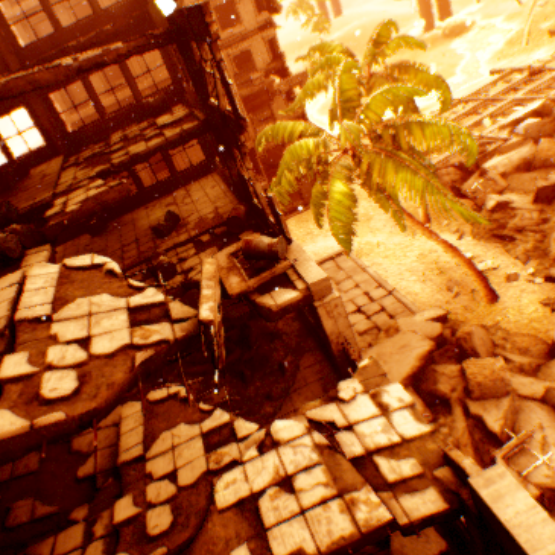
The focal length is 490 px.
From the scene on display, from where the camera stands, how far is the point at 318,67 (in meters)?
24.8

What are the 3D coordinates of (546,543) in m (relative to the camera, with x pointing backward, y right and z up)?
(-5.44, 2.68, -2.69)

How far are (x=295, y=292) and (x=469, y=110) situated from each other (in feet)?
115

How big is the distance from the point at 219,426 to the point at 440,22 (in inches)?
3025

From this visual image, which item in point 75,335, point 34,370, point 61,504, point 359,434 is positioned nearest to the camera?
point 34,370

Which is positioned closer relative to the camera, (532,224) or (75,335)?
(75,335)

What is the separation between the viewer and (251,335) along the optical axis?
43.8ft

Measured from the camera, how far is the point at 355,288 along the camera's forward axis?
25607mm

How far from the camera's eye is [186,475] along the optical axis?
7742 mm

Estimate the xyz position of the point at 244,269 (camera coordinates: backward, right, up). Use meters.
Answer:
(-11.44, -0.86, 0.20)

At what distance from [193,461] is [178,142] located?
337 inches

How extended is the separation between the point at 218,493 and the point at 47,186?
1010 cm

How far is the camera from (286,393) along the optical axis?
1231 cm

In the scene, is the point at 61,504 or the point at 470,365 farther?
the point at 470,365

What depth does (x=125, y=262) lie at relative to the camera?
1453 centimetres

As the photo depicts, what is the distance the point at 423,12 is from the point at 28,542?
76.8 metres

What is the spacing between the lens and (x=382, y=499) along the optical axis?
264 inches

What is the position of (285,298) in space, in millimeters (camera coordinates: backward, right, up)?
(-10440, 90, -431)

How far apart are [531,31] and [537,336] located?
4927 cm

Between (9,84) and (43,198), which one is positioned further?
(43,198)

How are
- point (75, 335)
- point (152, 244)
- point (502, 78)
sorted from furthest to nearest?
point (502, 78), point (152, 244), point (75, 335)

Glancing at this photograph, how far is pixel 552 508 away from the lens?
13.8 metres

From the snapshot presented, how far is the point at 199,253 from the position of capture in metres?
13.8
